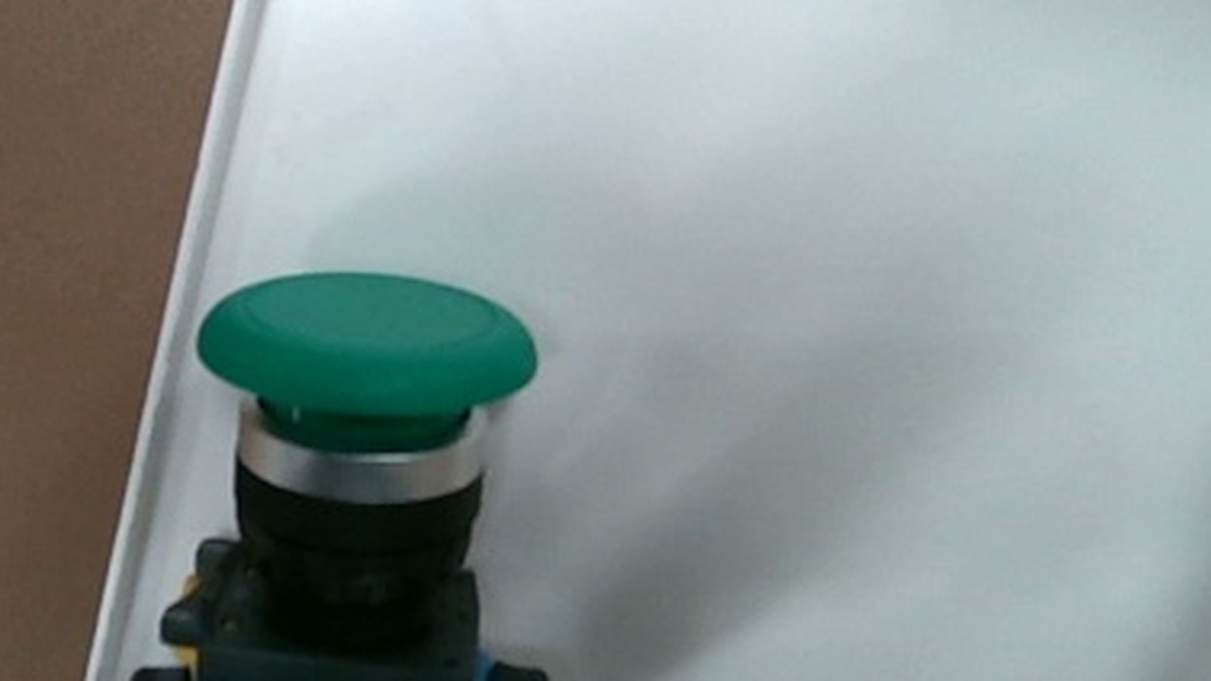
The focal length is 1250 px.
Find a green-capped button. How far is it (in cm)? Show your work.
Location: (364, 364)
Endpoints: (207, 362), (534, 362)
Apparent span = 534 - 207 = 327 px
Actual span ≈ 4.0 cm
Depth = focal length * actual span / apparent span = 1250 * 4.0 / 327 = 15.3 cm
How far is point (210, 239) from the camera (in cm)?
19.2
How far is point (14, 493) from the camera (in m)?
0.256
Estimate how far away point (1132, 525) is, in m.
0.207
